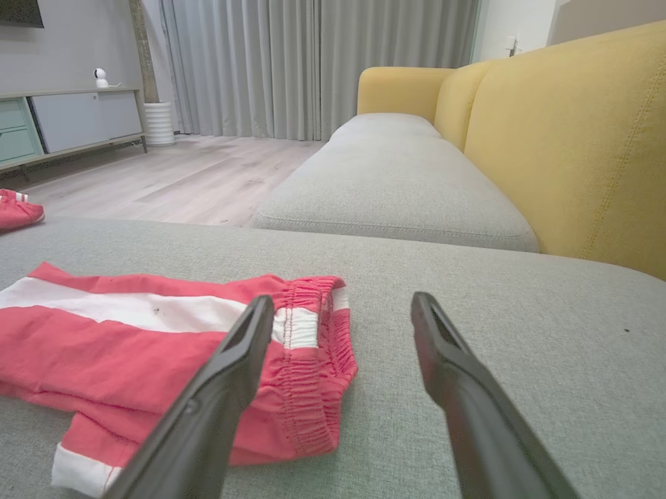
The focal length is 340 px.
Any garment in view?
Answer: yes
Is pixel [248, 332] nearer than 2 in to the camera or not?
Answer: no
